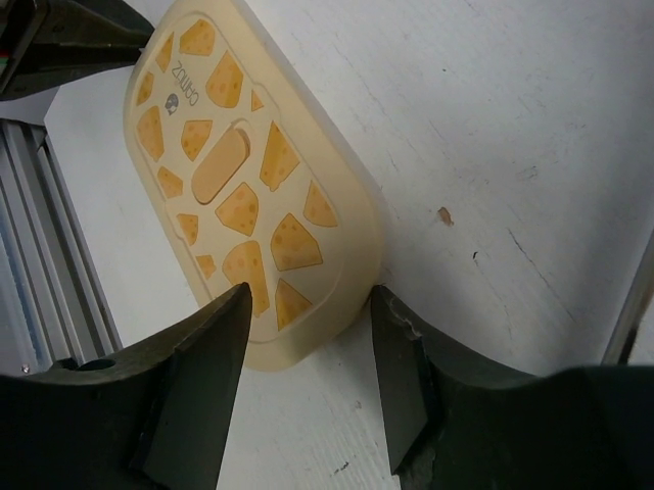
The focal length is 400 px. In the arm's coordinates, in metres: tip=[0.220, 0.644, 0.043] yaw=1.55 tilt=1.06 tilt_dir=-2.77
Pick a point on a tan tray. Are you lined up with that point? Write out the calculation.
Tan tray: pixel (260, 203)
Where the gripper would land if it went straight down: (321, 294)
Offset right in the picture ≈ -0.030 m
Offset up in the picture ≈ 0.037 m
Picture right, in the arm's axes = (cos(yaw), sin(yaw)) = (cos(1.55), sin(1.55)) = (0.021, 1.000)
Picture up, in the arm's axes = (-sin(yaw), cos(yaw)) = (-1.000, 0.021)
Move = offset right × picture right + offset up × picture up = -0.030 × (0.021, 1.000) + 0.037 × (-1.000, 0.021) = (-0.038, -0.029) m
Target = tip + move = (0.220, 0.644) + (-0.038, -0.029) = (0.182, 0.615) m
Length of the move = √((-0.038)² + (-0.029)²) = 0.048 m
Lined up (within 0.02 m)? 0.048 ≥ 0.02, so no
